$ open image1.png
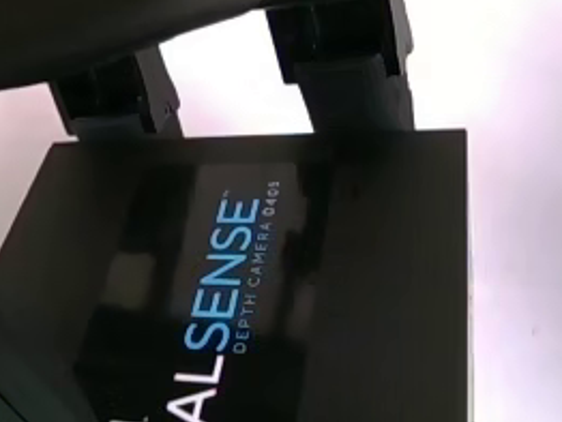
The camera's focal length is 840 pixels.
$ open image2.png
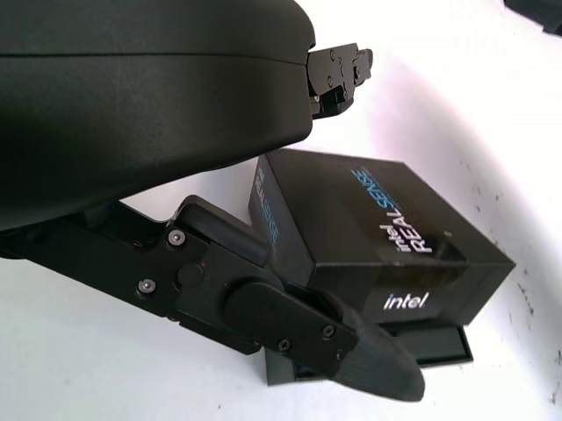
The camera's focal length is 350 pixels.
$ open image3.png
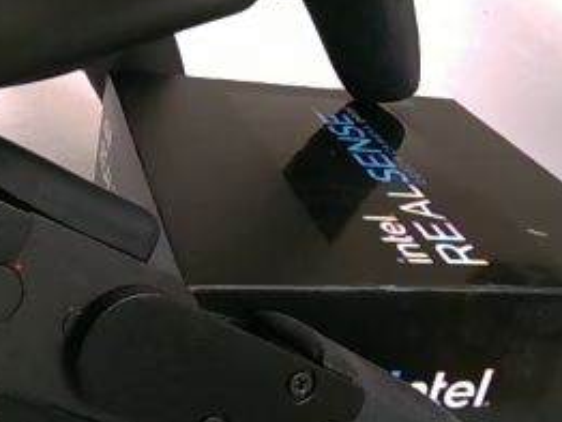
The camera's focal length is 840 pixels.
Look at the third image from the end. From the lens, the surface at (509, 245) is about 10.7 inches away.
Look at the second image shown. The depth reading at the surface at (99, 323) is 6.2 inches.
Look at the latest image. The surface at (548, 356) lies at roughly 5.9 inches from the camera.
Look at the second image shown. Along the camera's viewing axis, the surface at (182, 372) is 6.2 inches out.
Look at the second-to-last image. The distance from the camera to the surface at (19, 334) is 5.8 inches.
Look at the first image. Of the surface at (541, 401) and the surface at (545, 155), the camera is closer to the surface at (541, 401).
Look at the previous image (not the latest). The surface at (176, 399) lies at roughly 5.9 inches from the camera.
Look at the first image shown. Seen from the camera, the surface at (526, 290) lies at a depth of 10.4 inches.
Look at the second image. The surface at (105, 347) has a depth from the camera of 6.0 inches.
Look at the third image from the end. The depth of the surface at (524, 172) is 11.4 inches.
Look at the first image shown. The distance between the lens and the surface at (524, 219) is 11.0 inches.
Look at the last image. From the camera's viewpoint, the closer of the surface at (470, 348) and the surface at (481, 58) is the surface at (470, 348).
